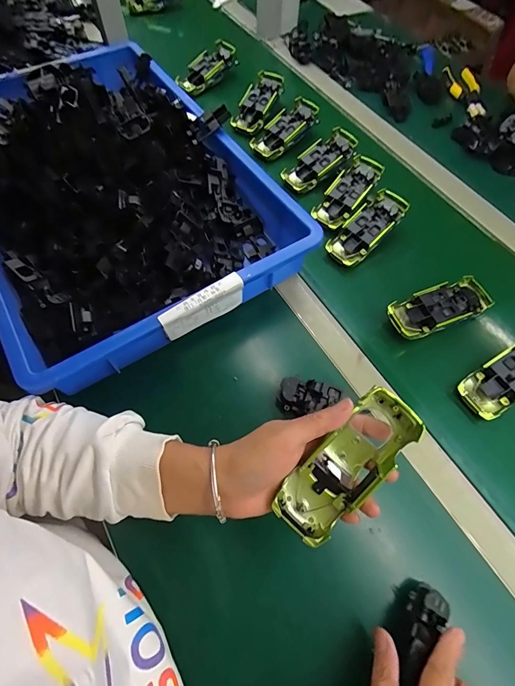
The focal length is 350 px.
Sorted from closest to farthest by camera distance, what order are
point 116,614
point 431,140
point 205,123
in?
point 116,614 < point 205,123 < point 431,140

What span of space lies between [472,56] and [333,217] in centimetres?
128.6

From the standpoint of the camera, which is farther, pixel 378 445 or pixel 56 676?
pixel 378 445

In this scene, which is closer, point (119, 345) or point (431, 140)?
point (119, 345)

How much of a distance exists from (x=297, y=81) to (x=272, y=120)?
0.663 ft

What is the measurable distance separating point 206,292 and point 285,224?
192 millimetres

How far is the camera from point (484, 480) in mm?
382

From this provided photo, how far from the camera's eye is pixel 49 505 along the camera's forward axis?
294mm

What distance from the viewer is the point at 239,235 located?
508 millimetres

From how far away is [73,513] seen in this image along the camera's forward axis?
0.310m

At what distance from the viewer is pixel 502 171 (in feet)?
2.046

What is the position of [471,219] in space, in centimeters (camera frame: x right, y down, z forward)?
(34.8, -20.1, 56.9)

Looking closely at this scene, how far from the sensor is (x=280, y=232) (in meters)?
0.508

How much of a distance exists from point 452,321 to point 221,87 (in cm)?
65.4

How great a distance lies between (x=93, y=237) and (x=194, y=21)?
32.76 inches

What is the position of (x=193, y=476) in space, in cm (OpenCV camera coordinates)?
(-4.9, 10.3, 27.0)

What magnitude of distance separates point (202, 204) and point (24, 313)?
0.270 metres

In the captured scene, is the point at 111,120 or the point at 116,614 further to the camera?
the point at 111,120

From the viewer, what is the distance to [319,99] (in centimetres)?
71.2

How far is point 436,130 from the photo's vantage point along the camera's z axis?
668 mm

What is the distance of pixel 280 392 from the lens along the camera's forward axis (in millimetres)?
400

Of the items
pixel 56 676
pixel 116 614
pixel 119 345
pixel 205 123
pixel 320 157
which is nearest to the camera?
pixel 56 676

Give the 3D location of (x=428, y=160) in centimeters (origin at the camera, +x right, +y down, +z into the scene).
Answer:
(30.0, -32.0, 61.4)
